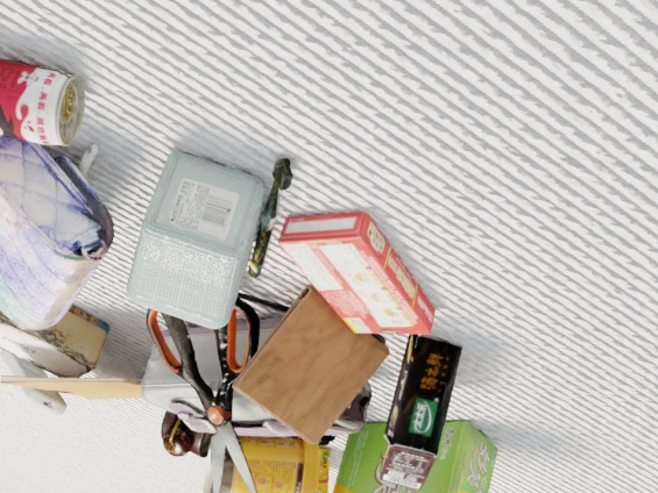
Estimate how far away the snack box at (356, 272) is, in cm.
88.2
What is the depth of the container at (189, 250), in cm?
84.1
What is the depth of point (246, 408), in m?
1.047
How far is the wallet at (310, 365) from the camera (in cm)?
96.9
